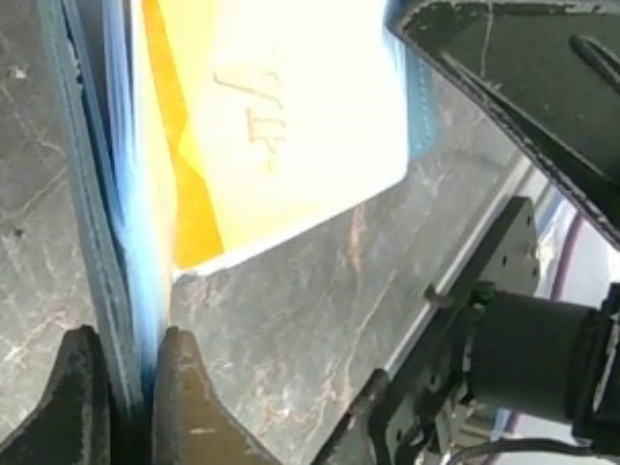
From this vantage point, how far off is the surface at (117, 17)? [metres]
The surface at (117, 17) sits about 0.126 m away.
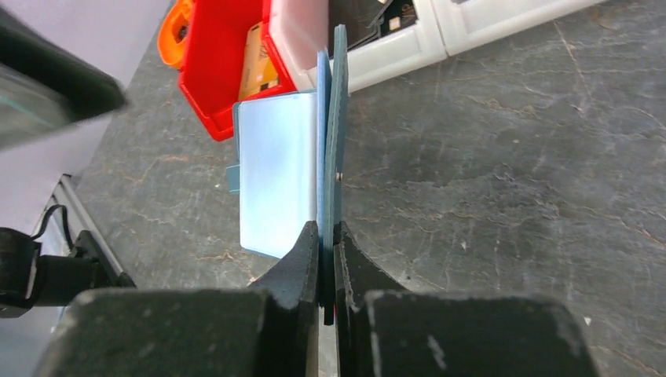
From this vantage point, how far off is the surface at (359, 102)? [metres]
The surface at (359, 102) sits about 0.299 m away.
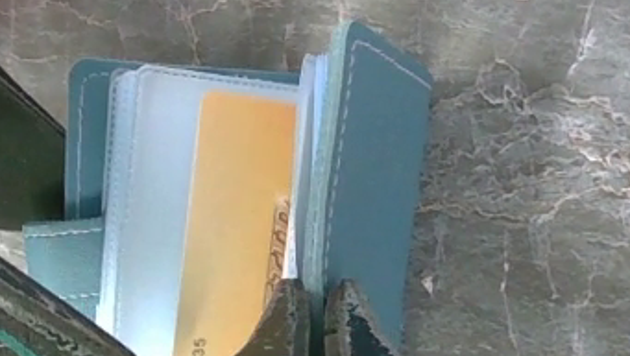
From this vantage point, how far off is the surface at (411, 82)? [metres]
The surface at (411, 82) sits about 0.156 m away.
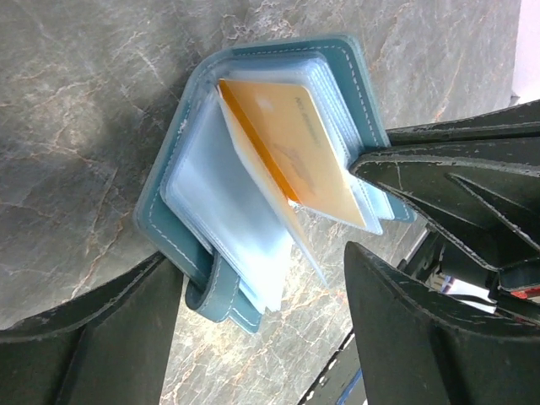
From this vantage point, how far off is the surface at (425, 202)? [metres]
The surface at (425, 202) sits about 0.153 m away.
